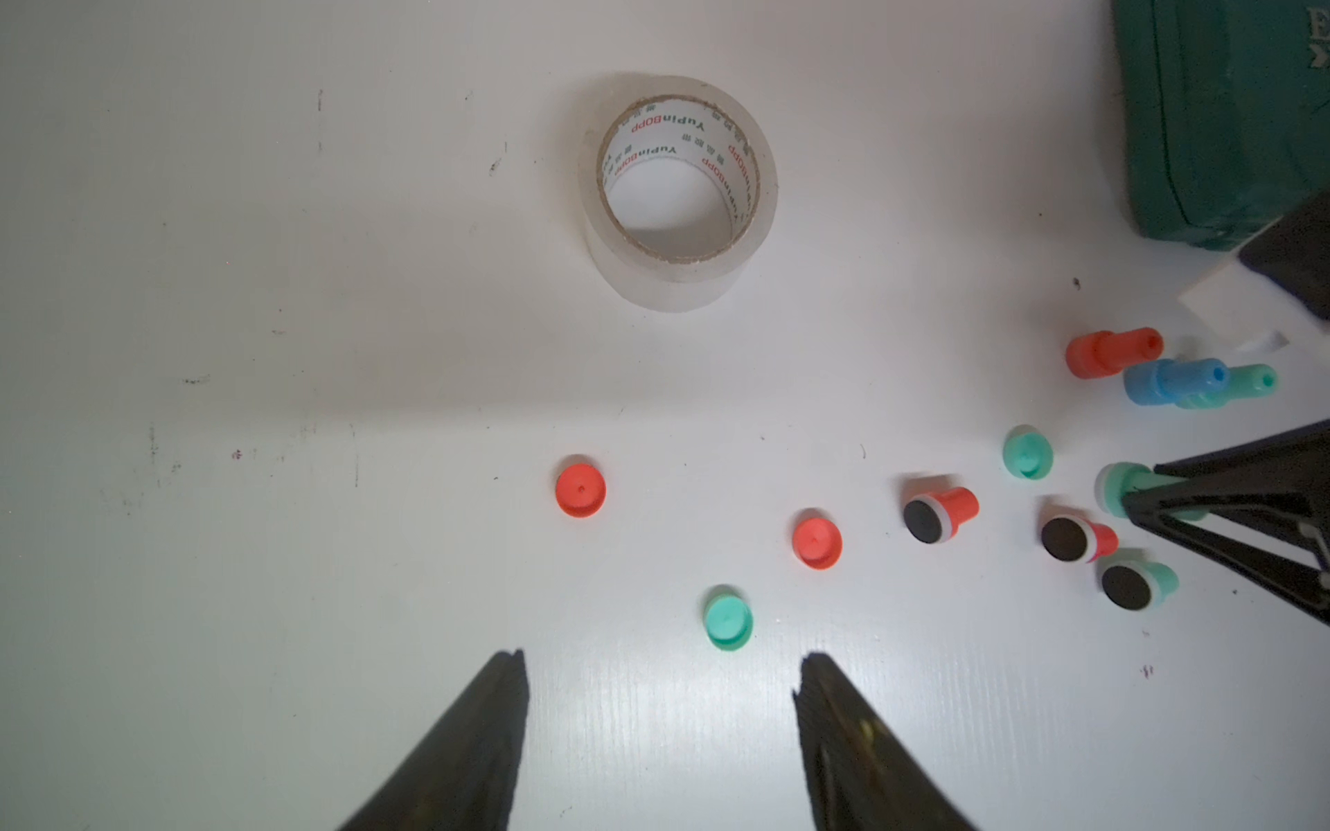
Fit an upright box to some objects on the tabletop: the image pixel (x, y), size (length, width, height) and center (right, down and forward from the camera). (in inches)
1. clear tape roll: [643, 118]; [3.9, 3.7, 1.8]; [0.1, -4.0, 9.6] in
2. red marker: [932, 518]; [1.5, 0.9, 1.0]; [6.0, 1.9, 10.2] in
3. red plastic cap: [961, 505]; [0.9, 0.7, 0.8]; [6.4, 1.8, 10.3] in
4. red marker: [1068, 538]; [1.5, 0.9, 1.0]; [9.4, 2.5, 10.5] in

